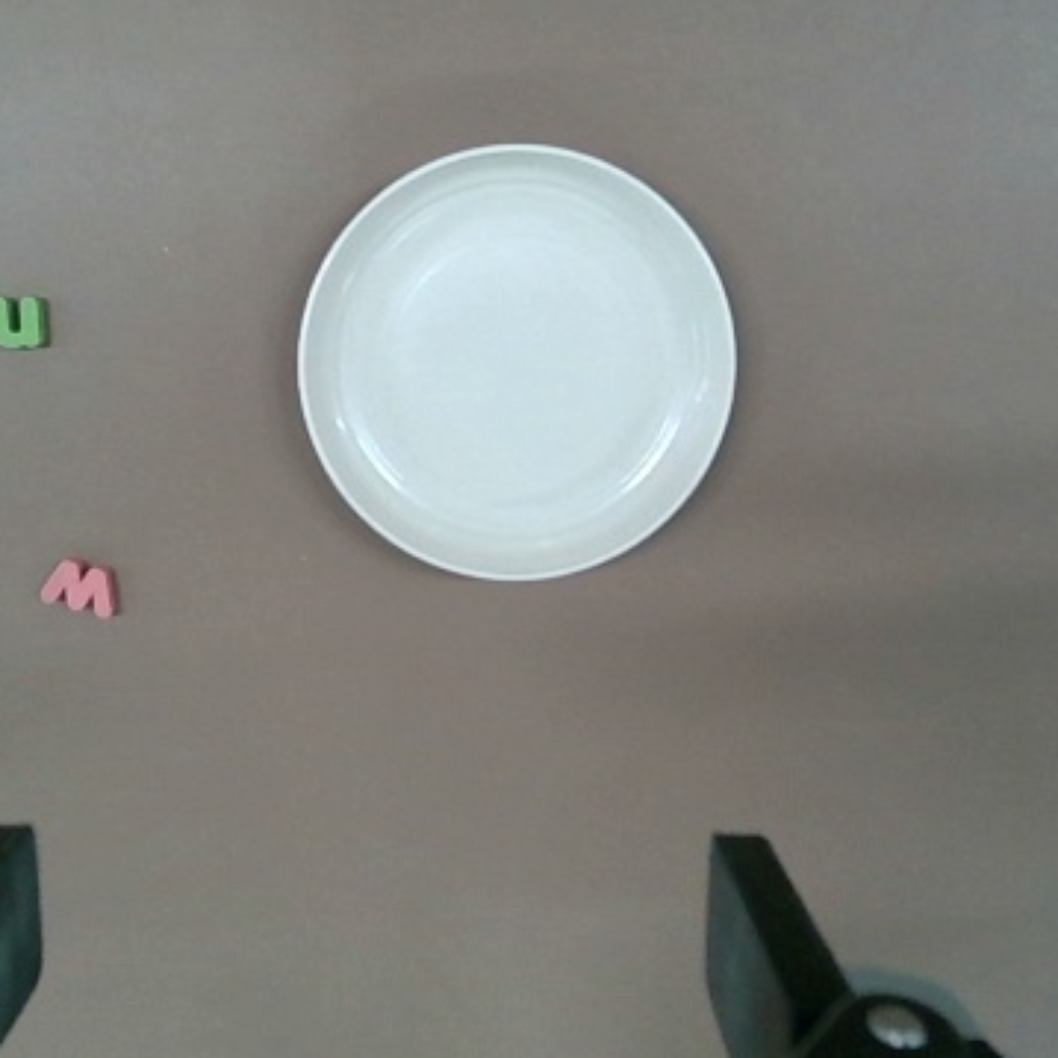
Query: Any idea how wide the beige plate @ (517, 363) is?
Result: 7.8 in
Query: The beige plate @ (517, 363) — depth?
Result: 21.1 in
